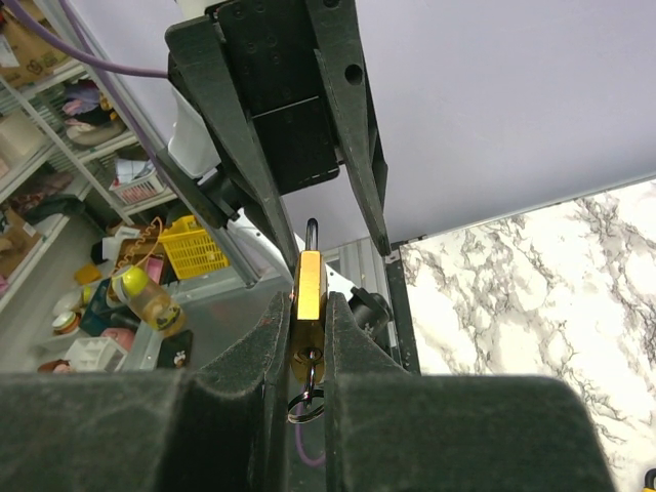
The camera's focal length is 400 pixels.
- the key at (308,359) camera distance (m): 0.125
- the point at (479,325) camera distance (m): 0.628
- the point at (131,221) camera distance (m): 2.427
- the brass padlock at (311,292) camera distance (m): 0.127
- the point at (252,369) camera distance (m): 0.079
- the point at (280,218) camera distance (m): 0.175
